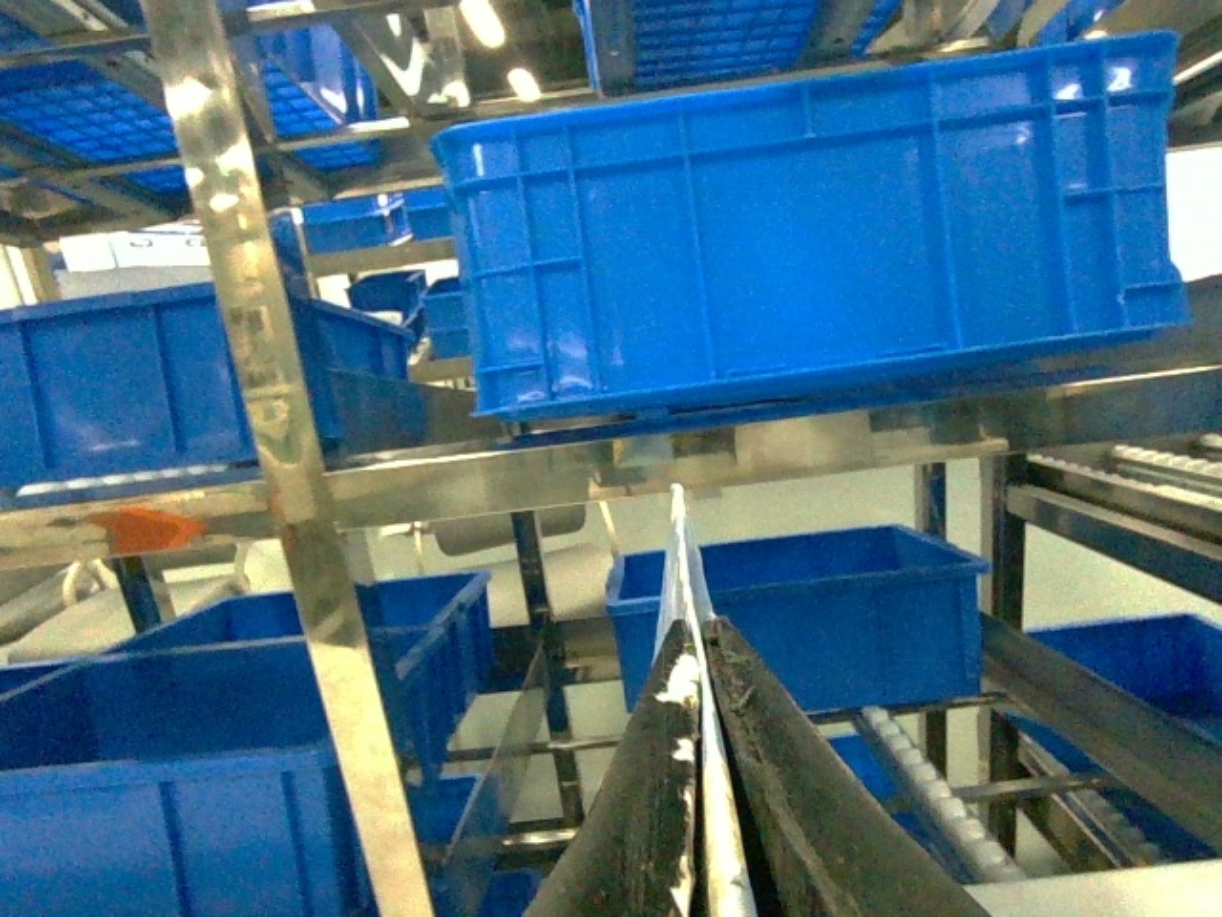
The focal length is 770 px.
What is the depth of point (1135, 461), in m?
1.163
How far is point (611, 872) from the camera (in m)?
0.061
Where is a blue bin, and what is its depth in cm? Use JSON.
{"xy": [948, 214], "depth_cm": 43.1}
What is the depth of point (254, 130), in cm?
38.5
